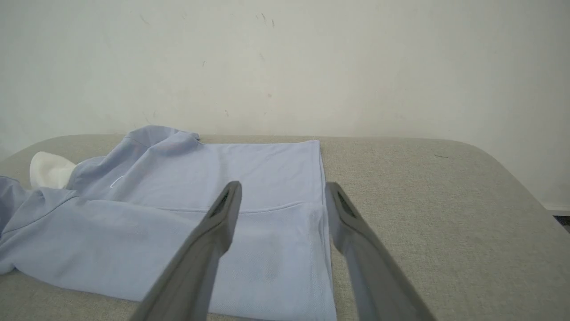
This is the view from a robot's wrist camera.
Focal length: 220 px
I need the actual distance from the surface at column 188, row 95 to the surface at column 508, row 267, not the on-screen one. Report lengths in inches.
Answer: about 27 inches
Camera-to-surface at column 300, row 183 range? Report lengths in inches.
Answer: about 12 inches
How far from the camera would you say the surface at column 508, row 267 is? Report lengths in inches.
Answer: about 8 inches
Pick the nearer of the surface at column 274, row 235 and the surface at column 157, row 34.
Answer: the surface at column 274, row 235
